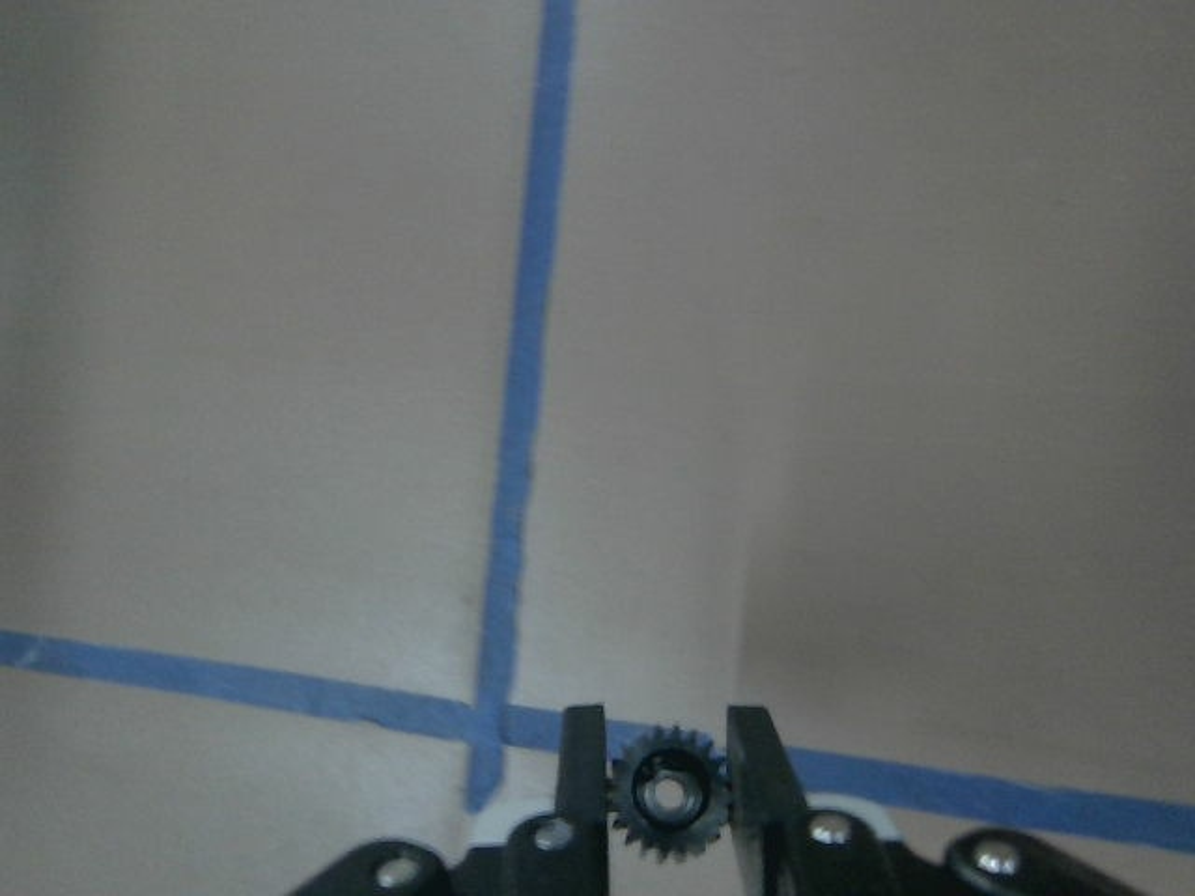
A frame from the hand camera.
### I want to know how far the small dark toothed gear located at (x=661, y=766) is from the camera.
14.2 centimeters

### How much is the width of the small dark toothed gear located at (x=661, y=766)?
1.9 centimeters

